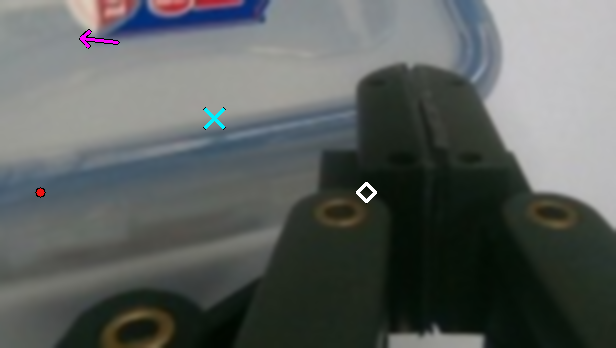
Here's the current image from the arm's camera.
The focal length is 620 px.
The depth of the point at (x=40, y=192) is 14.8 cm.
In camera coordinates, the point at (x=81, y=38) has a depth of 17.0 cm.
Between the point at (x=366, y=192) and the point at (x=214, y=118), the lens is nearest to the point at (x=366, y=192).
